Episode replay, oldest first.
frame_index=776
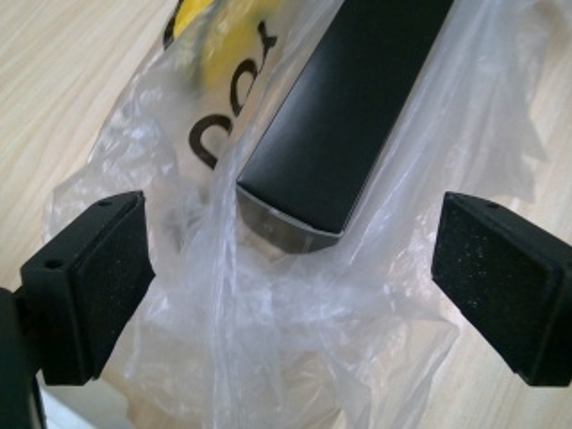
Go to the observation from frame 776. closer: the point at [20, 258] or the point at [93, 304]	The point at [93, 304].
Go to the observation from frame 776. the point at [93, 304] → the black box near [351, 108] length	5.4 inches.
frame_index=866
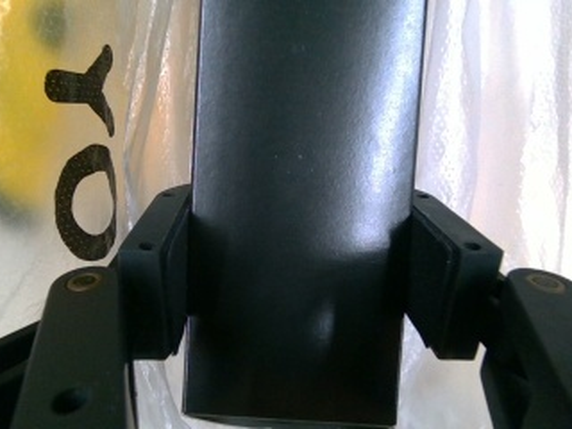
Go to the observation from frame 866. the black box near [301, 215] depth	3.6 inches.
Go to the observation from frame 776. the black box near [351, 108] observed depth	6.8 inches.
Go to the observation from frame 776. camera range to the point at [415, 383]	7.3 inches.
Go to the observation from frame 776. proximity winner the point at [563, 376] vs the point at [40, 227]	The point at [563, 376].
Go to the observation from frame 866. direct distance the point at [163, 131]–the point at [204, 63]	2.0 inches.
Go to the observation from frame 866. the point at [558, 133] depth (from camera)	5.5 inches.
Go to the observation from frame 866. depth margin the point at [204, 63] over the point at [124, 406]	1.7 inches.
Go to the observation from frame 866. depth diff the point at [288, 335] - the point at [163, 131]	-1.7 inches.
